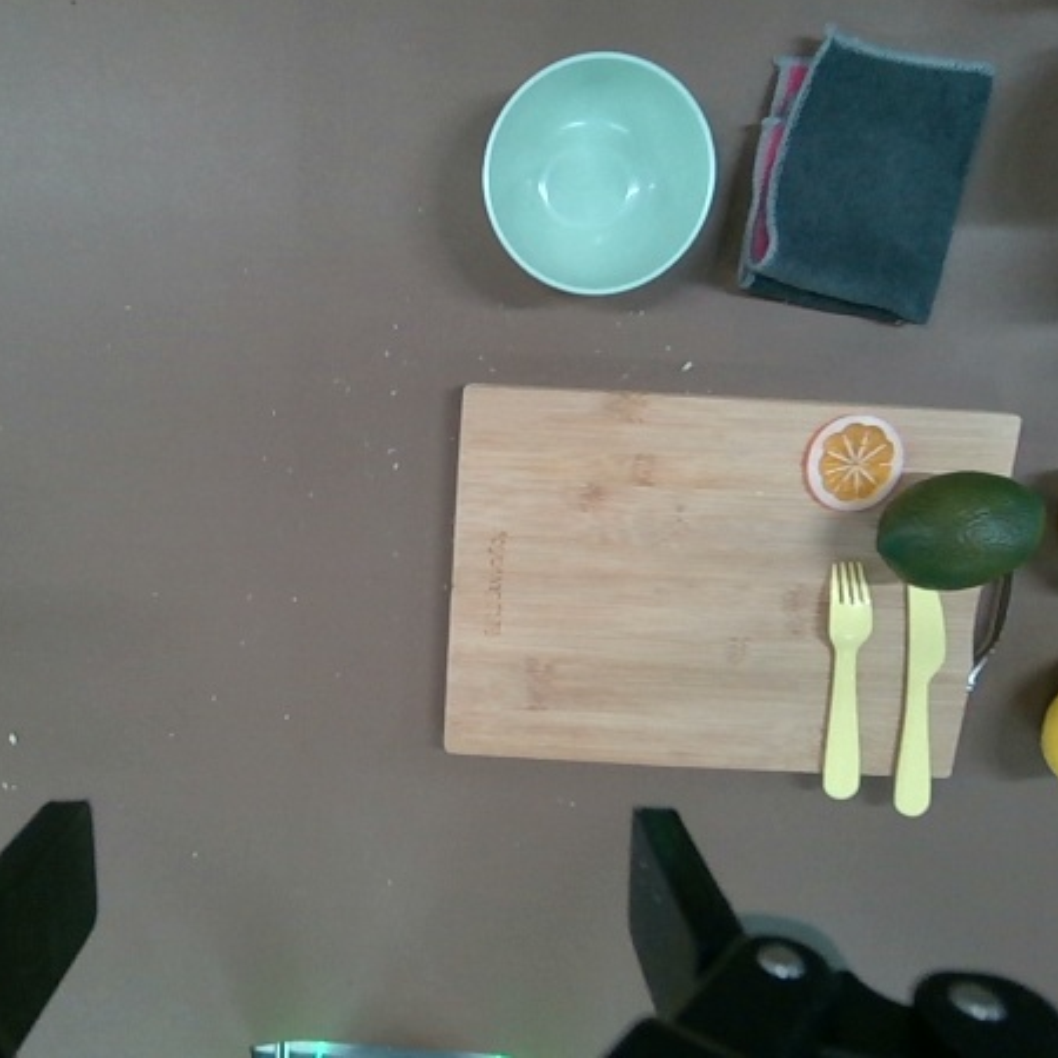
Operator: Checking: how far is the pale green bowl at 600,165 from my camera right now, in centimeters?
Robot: ~50.2 centimeters
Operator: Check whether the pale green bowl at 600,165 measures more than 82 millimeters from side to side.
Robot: yes
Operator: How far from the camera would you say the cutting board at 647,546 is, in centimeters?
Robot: ~55.2 centimeters
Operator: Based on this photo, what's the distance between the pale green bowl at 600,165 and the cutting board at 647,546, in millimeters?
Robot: ~222 millimeters
